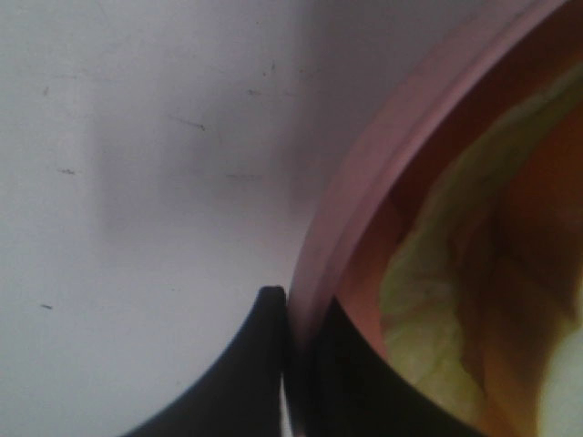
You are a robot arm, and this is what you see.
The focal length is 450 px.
**Question:** Roughly how much farther back than the spot at pixel (342, 401) is the spot at pixel (207, 165)? Answer in centimeters.
**Answer:** About 8.7 centimeters

**Question:** Roughly how much farther back than the spot at pixel (424, 399) is the spot at pixel (253, 238)? Answer in centimeters.
**Answer:** About 10.0 centimeters

**Question:** Roughly how much farther back than the spot at pixel (247, 390) is the spot at pixel (217, 255)? Answer in centimeters.
**Answer:** About 9.8 centimeters

**Question:** I'd like the distance from the camera to the spot at pixel (158, 207). Answer in centimeters.
**Answer:** About 15.7 centimeters

**Question:** Measure the straight-line distance from the spot at pixel (217, 255) to the spot at pixel (247, 390). Answer in centimeters.
**Answer:** About 10.1 centimeters

**Question:** For the log: distance between the spot at pixel (207, 165) and the spot at pixel (158, 207)? Answer in centimeters.
**Answer:** About 2.3 centimeters

**Question:** how far away is the spot at pixel (342, 401) from the spot at pixel (424, 399)
Answer in centimeters.
**Answer:** About 1.3 centimeters

